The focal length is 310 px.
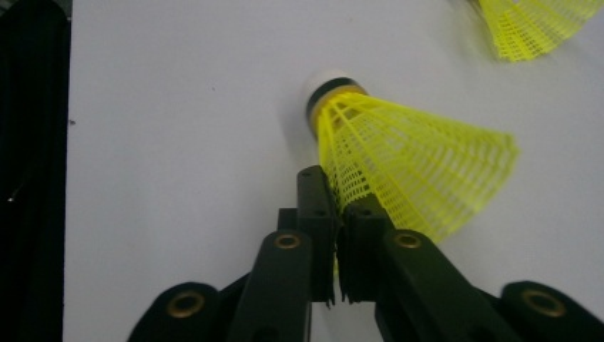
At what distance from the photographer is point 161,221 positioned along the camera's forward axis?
11.7 cm

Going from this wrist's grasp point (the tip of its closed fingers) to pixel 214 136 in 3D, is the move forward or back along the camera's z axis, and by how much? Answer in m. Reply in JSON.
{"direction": "forward", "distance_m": 0.024}

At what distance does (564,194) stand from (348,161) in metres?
0.12

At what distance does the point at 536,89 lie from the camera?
0.17 meters

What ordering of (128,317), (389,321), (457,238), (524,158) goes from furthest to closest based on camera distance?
(524,158), (457,238), (128,317), (389,321)

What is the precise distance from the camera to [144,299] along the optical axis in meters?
0.10

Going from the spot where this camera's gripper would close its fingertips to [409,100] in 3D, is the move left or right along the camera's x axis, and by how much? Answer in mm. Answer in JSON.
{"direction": "right", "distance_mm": 46}

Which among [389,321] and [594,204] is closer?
[389,321]

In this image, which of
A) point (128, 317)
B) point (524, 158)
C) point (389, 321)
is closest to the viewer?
point (389, 321)

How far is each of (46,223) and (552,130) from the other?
22.9 cm

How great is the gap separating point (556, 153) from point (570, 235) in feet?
0.14

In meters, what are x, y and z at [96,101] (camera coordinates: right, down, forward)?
(-0.092, -0.031, 0.139)

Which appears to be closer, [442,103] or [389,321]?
[389,321]

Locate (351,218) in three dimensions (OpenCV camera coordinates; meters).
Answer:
(0.012, 0.011, 0.073)

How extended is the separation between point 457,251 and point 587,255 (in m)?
0.06

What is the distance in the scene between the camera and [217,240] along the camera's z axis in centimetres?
11.6

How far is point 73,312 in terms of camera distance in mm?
101

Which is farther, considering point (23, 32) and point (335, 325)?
point (23, 32)

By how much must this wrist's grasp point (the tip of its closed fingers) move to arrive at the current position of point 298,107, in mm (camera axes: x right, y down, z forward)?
(-10, -37, 35)

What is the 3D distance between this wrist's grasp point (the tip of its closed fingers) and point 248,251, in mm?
37

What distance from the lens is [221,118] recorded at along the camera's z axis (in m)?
0.14

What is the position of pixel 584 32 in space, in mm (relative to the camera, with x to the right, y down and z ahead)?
(178, -87, 194)

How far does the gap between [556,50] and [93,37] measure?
259 millimetres

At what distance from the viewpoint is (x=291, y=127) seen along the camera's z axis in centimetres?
14.1

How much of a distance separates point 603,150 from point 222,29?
0.20m

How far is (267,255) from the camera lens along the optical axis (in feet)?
0.21

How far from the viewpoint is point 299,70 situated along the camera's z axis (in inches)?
6.21
